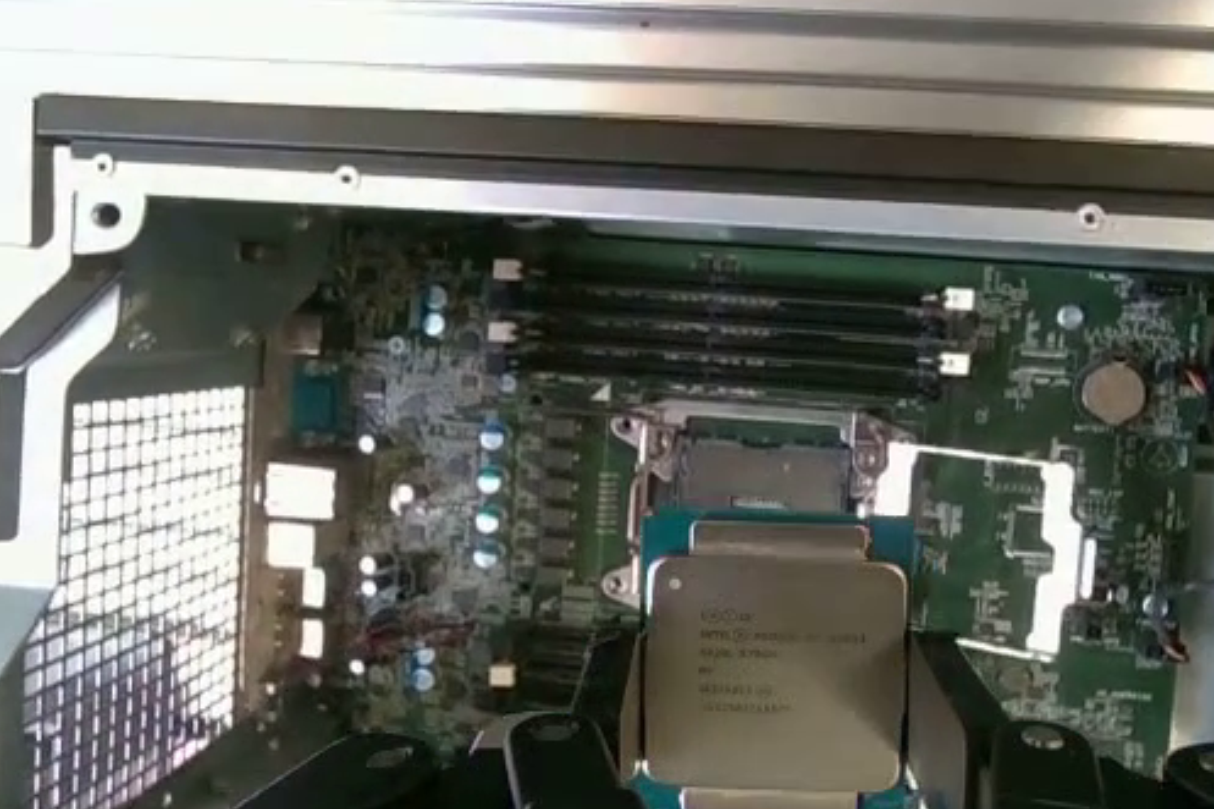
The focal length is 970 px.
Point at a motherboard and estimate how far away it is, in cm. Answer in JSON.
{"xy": [538, 389], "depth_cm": 33.5}
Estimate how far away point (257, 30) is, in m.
0.181
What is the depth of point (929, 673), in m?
0.144
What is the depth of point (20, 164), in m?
0.188
